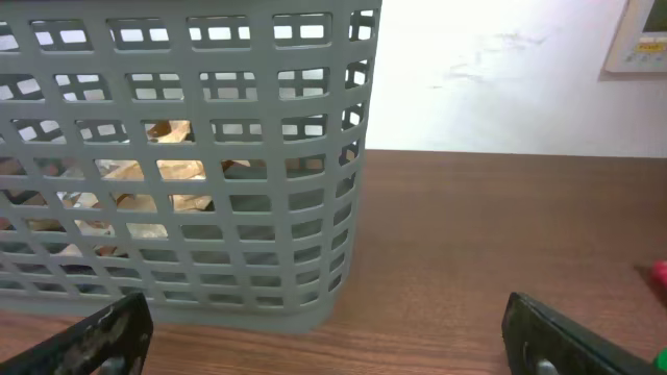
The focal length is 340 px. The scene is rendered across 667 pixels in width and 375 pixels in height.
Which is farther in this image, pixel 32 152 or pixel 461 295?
pixel 461 295

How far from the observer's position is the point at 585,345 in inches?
2.57

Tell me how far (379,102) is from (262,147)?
0.448m

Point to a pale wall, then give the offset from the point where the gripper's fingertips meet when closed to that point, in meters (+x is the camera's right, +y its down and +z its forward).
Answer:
(501, 72), offset (0.271, -0.215, 0.435)

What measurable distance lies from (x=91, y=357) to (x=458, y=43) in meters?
0.571

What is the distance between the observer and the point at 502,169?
539 mm

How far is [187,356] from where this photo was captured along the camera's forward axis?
26.3 cm

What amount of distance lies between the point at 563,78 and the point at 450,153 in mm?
201

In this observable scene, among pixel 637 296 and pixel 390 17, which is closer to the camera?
pixel 637 296

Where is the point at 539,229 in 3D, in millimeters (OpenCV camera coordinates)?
(248, 52, 398)

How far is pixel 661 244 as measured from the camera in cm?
37.2

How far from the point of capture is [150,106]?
5.92 inches

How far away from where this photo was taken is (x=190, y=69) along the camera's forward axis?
0.453 feet

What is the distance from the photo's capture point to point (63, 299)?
0.285 m

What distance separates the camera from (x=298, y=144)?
0.169 m

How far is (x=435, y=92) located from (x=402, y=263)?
32.8cm

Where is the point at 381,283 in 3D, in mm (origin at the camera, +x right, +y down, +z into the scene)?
(50, 95, 329)

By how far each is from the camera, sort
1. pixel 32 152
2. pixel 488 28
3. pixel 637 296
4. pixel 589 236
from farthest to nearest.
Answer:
pixel 488 28
pixel 589 236
pixel 637 296
pixel 32 152
